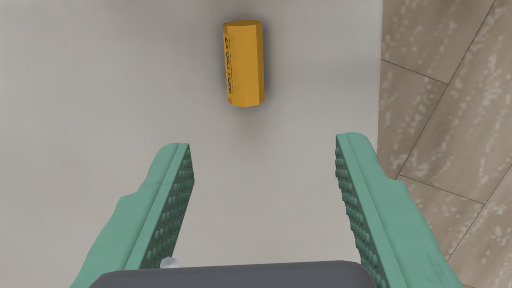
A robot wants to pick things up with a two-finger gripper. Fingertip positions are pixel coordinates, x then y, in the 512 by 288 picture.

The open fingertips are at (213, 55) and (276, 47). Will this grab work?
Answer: Yes

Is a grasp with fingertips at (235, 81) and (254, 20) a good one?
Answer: No

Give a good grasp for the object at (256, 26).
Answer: [[211, 61], [278, 60]]

